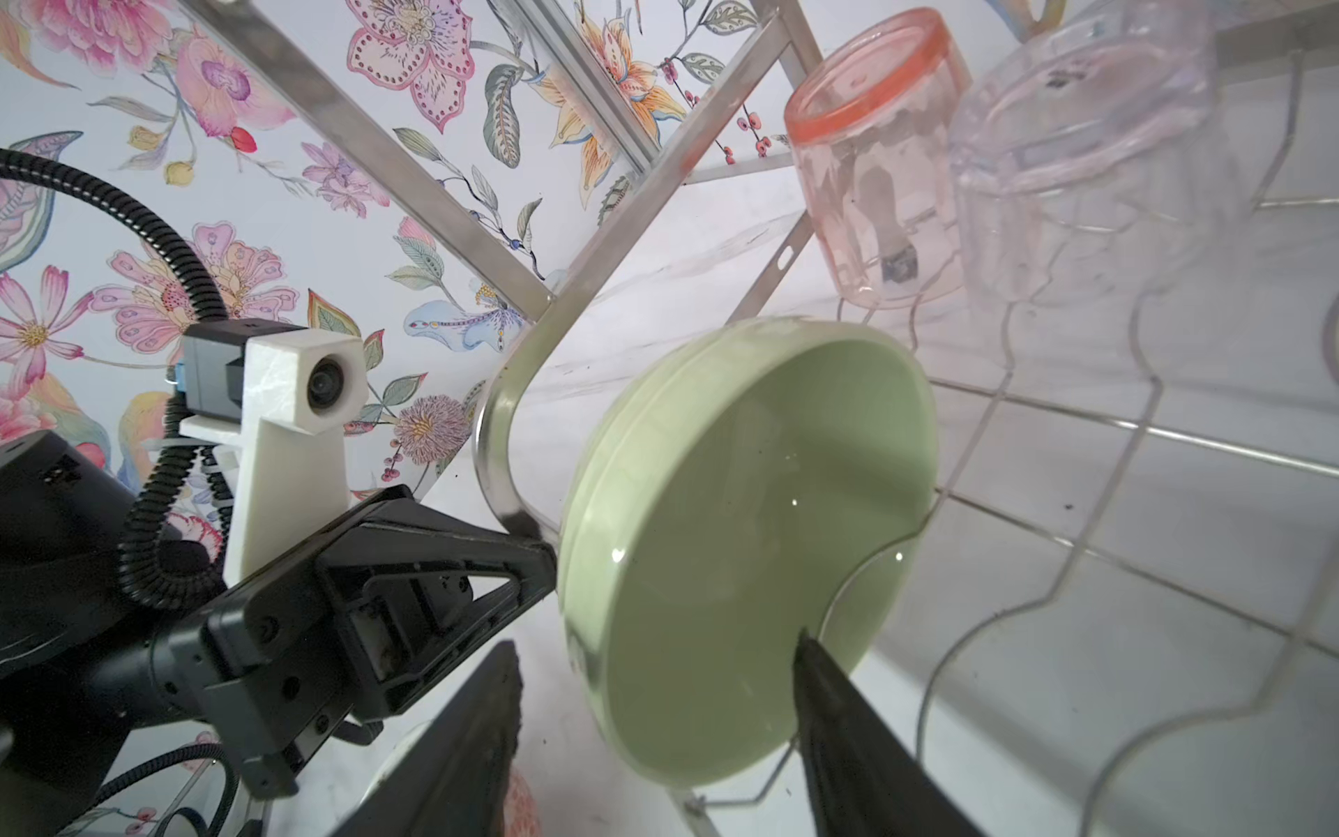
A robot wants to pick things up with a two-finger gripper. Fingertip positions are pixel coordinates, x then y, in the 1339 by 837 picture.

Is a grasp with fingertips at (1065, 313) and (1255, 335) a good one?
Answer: No

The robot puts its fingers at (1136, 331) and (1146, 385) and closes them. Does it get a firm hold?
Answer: No

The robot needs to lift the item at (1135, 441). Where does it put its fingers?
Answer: [[1090, 372], [1208, 364]]

